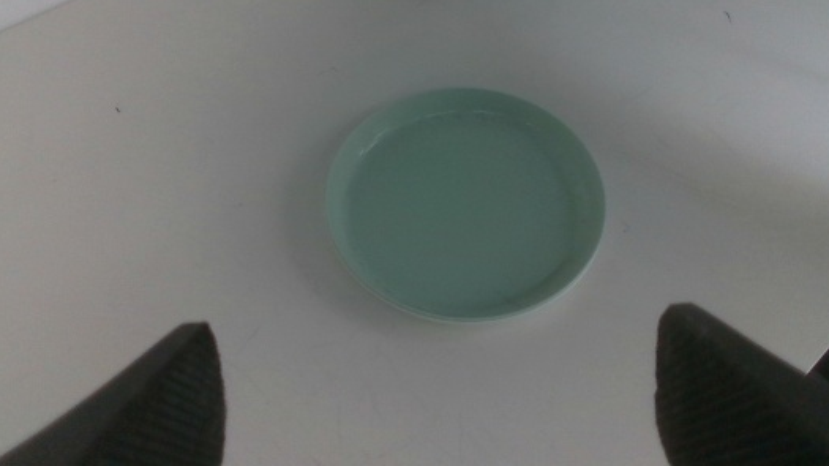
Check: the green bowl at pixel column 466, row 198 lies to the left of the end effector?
no
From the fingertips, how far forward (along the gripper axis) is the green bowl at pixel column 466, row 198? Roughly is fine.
About 35 centimeters, forward only.
